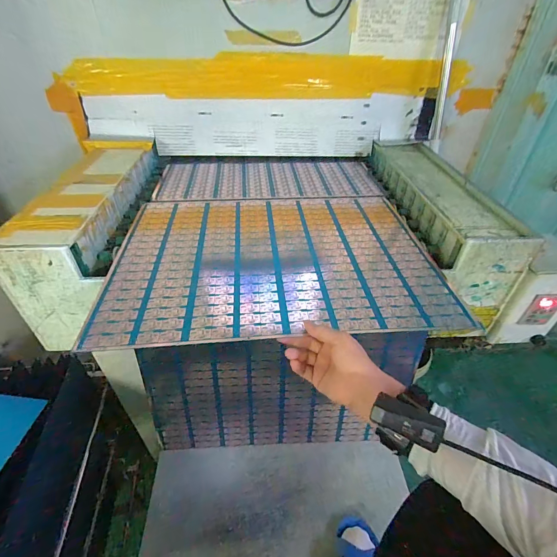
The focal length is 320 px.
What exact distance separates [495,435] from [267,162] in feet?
3.013

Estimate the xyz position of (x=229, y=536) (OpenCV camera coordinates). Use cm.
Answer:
(-10.5, 55.9, 69.8)

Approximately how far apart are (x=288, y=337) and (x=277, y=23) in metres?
0.849

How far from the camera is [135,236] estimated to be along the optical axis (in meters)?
0.675

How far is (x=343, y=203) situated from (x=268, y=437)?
62.5 cm

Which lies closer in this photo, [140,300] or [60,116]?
[140,300]

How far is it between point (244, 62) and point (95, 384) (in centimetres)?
96.0

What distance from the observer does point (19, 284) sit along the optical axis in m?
0.577

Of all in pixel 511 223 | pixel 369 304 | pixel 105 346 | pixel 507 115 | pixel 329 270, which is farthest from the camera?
pixel 507 115

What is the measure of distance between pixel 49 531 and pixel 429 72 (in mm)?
1427

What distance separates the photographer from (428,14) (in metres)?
0.876

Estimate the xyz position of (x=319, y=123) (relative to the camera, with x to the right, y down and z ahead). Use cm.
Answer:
(13.0, -49.2, 102.2)

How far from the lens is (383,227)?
28.60 inches

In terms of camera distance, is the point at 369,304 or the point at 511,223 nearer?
the point at 369,304

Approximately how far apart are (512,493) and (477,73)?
1.262m

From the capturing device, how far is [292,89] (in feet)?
3.142

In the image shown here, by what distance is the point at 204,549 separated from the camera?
0.673 m

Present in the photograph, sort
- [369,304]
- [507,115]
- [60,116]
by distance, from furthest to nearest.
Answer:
[507,115] → [60,116] → [369,304]

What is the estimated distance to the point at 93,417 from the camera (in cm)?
78.9

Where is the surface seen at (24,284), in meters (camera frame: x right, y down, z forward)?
(-0.456, 0.011, 0.577)

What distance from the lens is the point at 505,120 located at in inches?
44.99

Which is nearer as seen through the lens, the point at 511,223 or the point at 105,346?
the point at 105,346

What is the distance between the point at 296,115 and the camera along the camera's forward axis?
1002 mm
